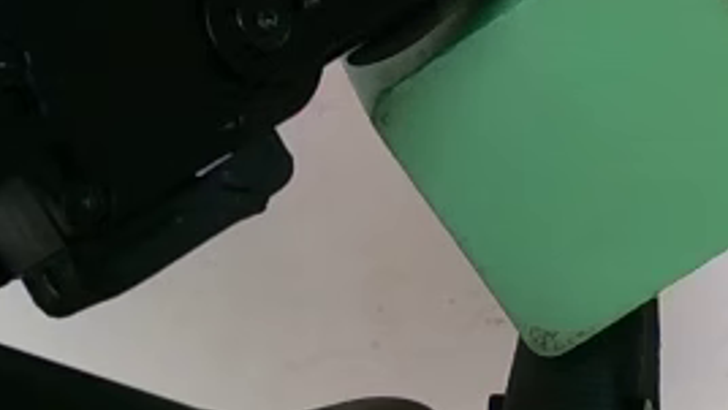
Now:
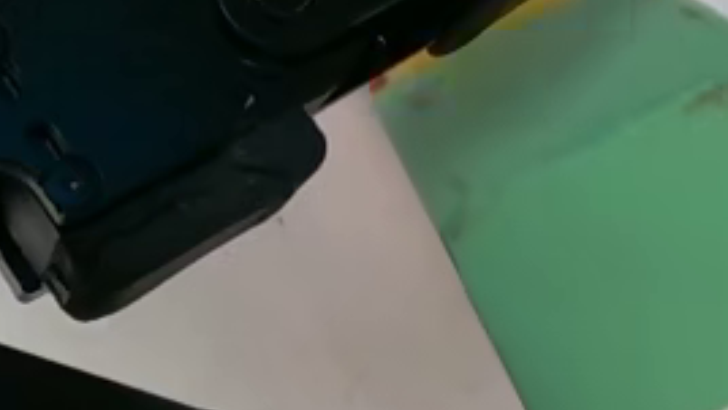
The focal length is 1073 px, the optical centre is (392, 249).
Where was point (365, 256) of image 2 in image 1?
[369, 185]
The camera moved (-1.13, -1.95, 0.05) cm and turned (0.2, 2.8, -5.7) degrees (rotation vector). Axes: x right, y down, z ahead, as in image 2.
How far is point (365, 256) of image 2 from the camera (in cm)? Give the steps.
In image 1: (369, 185)
Lens distortion: small
With the camera's turn undone = (369, 185) rotated by (-0.2, -2.8, 5.7) degrees = (323, 184)
Shift in y = 184 - 256 = -72 px
Pixels from centre = 184 - 249 = -65 px
Depth = (focal length * move down - pixels from centre * move ahead) / shift = (1073 * (-1.95) - (-65) * 0.05) / (-72) = (-2092.35 - (-3.25)) / (-72) = -2089.1 / (-72) = 29.0 cm
